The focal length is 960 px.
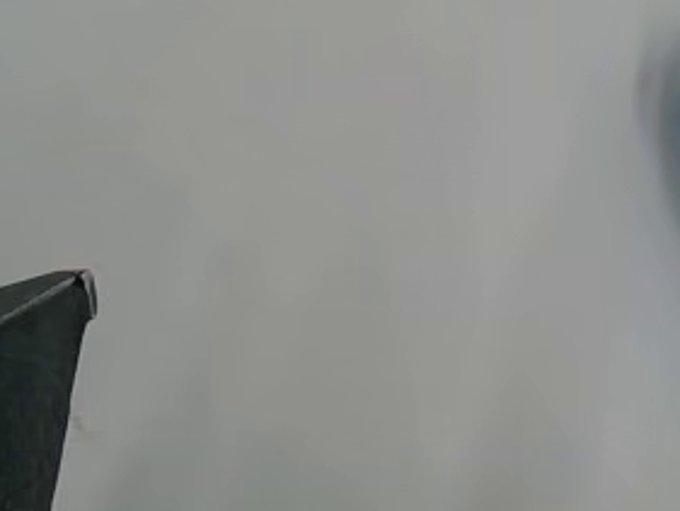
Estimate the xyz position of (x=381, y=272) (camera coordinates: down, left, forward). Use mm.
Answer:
(5, -12, 268)

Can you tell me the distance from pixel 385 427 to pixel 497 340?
0.039 meters

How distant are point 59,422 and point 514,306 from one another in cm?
18.1

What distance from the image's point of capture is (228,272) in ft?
0.889

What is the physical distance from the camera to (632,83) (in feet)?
1.019

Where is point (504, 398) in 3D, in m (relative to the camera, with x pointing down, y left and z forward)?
(0.036, -0.042, 0.242)

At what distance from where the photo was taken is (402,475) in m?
0.230

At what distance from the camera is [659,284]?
26.0 centimetres

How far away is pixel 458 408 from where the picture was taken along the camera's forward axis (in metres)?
0.241

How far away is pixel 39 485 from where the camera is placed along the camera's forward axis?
0.088 meters

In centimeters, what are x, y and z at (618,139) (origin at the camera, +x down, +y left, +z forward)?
(-3.7, -8.8, 29.6)

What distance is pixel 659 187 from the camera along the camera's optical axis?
11.13 inches

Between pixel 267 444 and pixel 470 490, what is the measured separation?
51 millimetres

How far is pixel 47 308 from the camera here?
0.295 feet

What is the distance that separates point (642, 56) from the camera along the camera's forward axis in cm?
31.9
